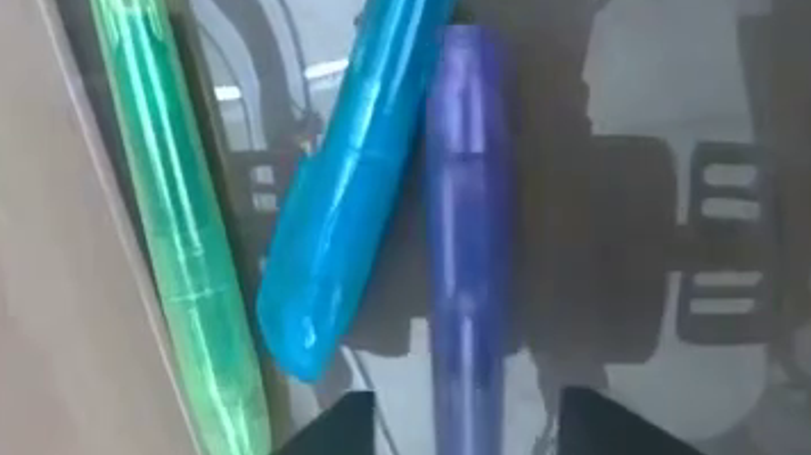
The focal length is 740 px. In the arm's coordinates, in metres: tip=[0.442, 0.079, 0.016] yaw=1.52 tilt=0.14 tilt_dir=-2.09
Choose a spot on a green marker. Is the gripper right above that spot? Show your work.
Green marker: pixel (174, 244)
Where the gripper would land: (477, 405)
Gap right in the image ≈ -0.047 m
Gap up in the image ≈ 0.024 m
Image right, in the arm's axes = (cos(yaw), sin(yaw)) = (cos(1.52), sin(1.52)) = (0.051, 0.999)
Image up, in the arm's axes = (-sin(yaw), cos(yaw)) = (-0.999, 0.051)
Move = gap right · image right + gap up · image up = -0.047 · (0.051, 0.999) + 0.024 · (-0.999, 0.051) = (-0.026, -0.046) m
Target = tip + move = (0.442, 0.079) + (-0.026, -0.046) = (0.416, 0.033) m
Distance to move = √((-0.026)² + (-0.046)²) = 0.053 m
Lined up (within 0.02 m)? 0.053 ≥ 0.02, so no
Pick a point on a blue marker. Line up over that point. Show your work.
Blue marker: pixel (363, 130)
Where the gripper would land: (477, 405)
Gap right in the image ≈ -0.018 m
Gap up in the image ≈ 0.041 m
Image right, in the arm's axes = (cos(yaw), sin(yaw)) = (cos(1.52), sin(1.52)) = (0.051, 0.999)
Image up, in the arm's axes = (-sin(yaw), cos(yaw)) = (-0.999, 0.051)
Move = gap right · image right + gap up · image up = -0.018 · (0.051, 0.999) + 0.041 · (-0.999, 0.051) = (-0.042, -0.016) m
Target = tip + move = (0.442, 0.079) + (-0.042, -0.016) = (0.400, 0.063) m
Distance to move = √((-0.042)² + (-0.016)²) = 0.045 m
Lined up before the move (within 0.02 m)? 0.045 ≥ 0.02, so no
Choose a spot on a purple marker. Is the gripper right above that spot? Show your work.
Purple marker: pixel (465, 267)
Where the gripper would land: (477, 405)
Gap right in the image ≈ -0.003 m
Gap up in the image ≈ 0.022 m
Image right, in the arm's axes = (cos(yaw), sin(yaw)) = (cos(1.52), sin(1.52)) = (0.051, 0.999)
Image up, in the arm's axes = (-sin(yaw), cos(yaw)) = (-0.999, 0.051)
Move = gap right · image right + gap up · image up = -0.003 · (0.051, 0.999) + 0.022 · (-0.999, 0.051) = (-0.022, -0.002) m
Target = tip + move = (0.442, 0.079) + (-0.022, -0.002) = (0.420, 0.077) m
Distance to move = √((-0.022)² + (-0.002)²) = 0.022 m
Lined up (within 0.02 m)? 0.022 ≥ 0.02, so no
